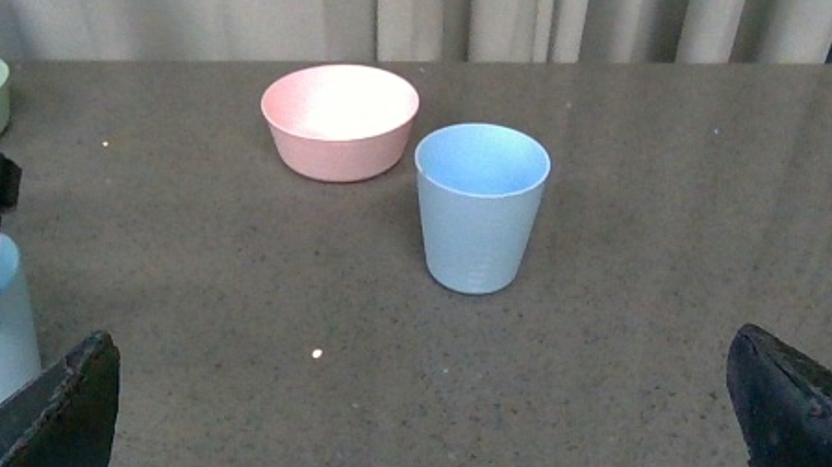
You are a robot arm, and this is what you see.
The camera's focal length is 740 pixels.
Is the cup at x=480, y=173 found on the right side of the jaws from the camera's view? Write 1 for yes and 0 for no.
1
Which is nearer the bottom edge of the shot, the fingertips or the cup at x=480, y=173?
the fingertips
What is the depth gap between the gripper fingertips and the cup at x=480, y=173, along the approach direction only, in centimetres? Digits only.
32.8
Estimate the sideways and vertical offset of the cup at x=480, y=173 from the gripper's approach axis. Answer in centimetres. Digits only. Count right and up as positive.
(6.6, -15.6)
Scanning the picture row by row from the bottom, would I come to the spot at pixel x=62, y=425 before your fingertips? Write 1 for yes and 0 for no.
1
